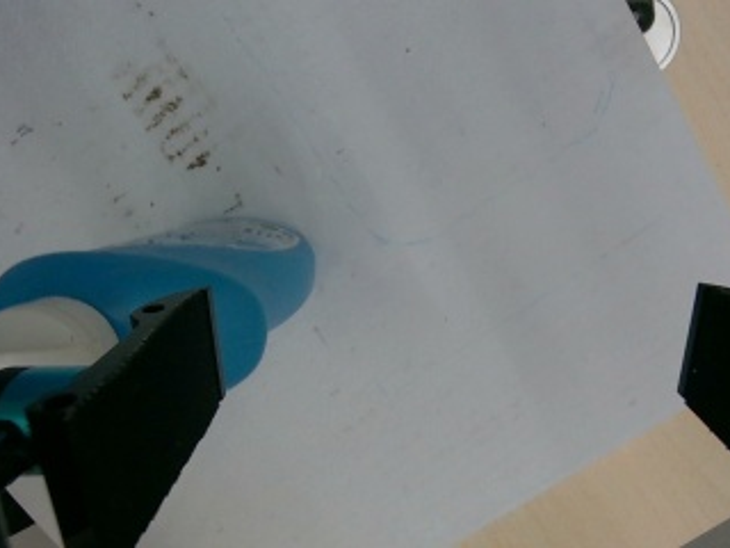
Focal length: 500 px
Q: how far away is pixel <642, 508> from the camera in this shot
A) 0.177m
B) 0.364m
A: B
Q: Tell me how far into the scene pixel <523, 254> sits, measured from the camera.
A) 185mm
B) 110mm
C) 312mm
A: C
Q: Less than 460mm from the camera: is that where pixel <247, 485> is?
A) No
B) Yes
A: B
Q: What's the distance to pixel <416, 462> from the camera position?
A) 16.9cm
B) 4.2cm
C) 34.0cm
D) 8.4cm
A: C
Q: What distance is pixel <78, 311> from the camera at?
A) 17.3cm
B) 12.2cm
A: B
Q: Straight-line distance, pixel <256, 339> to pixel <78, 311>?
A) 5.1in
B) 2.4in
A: B
